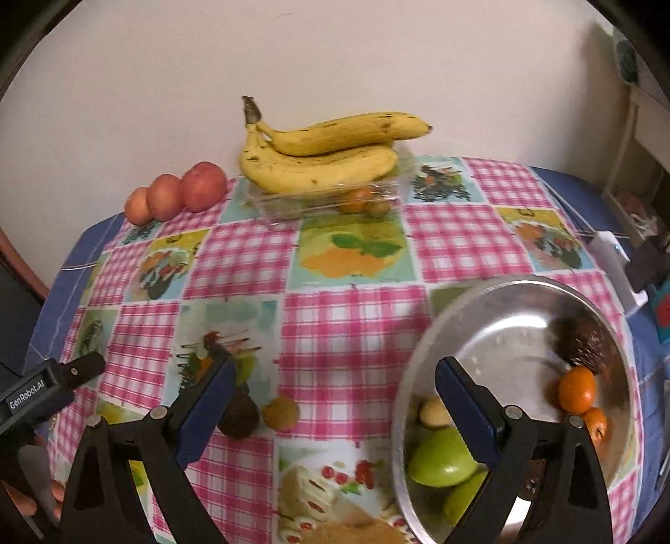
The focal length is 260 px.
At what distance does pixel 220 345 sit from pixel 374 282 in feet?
0.498

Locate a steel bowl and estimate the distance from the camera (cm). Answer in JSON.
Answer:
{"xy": [498, 301], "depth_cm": 17.6}

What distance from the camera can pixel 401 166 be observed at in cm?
24.7

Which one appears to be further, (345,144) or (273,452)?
(345,144)

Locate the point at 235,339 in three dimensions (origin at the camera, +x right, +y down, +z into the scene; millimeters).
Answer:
(-88, 46, 215)

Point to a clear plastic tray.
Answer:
[293, 203]

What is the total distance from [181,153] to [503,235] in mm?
509

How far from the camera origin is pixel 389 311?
207mm

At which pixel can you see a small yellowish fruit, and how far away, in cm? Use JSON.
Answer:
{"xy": [434, 412], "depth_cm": 14.4}

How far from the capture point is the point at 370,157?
24.0 centimetres

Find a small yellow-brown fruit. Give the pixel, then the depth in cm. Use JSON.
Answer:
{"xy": [281, 412], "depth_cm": 15.9}

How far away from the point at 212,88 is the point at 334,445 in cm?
46.8

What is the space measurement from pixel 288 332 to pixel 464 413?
161 mm

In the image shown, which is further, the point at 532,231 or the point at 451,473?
the point at 532,231

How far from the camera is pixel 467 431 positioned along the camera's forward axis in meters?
0.072

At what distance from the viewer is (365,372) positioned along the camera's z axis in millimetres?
187

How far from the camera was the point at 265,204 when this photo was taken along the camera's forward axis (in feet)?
0.831

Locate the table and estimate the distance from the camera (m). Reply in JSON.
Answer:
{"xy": [348, 331], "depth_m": 0.204}

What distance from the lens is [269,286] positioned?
0.787 ft

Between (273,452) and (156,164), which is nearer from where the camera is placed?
(273,452)

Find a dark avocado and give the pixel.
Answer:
[584, 345]

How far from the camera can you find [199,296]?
0.816 ft

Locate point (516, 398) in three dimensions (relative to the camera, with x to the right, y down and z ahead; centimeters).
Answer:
(14.5, 8.8, 15.1)
